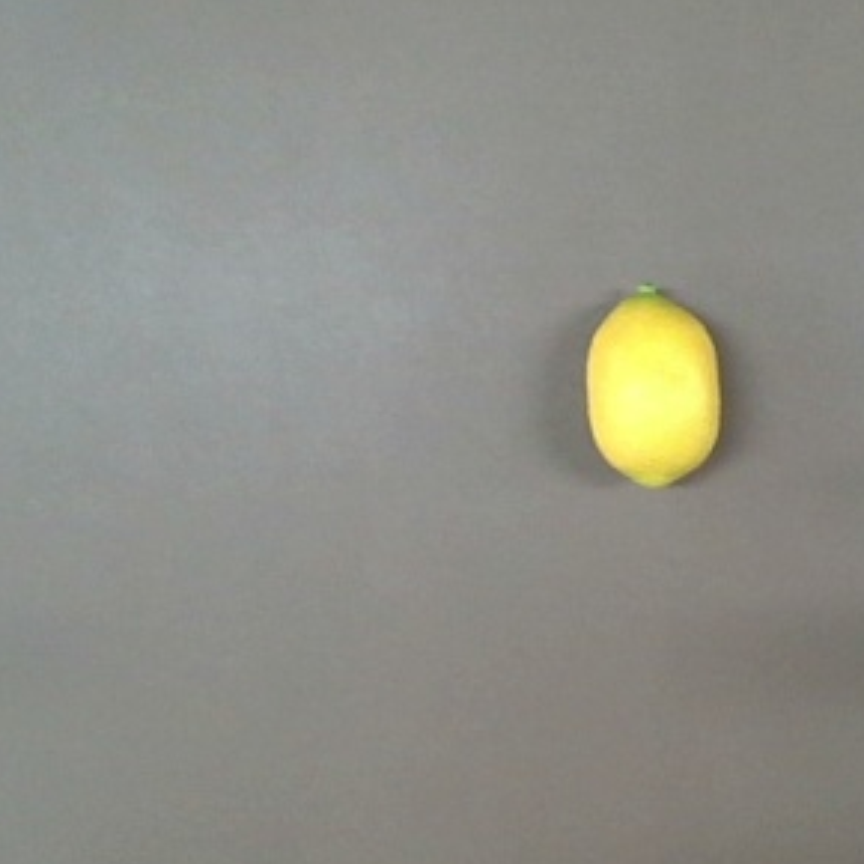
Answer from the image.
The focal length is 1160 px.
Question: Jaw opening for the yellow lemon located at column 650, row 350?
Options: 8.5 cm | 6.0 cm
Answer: 6.0 cm

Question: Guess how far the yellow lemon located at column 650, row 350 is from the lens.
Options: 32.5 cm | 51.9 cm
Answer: 51.9 cm

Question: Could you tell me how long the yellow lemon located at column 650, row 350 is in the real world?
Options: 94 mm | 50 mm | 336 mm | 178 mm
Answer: 94 mm

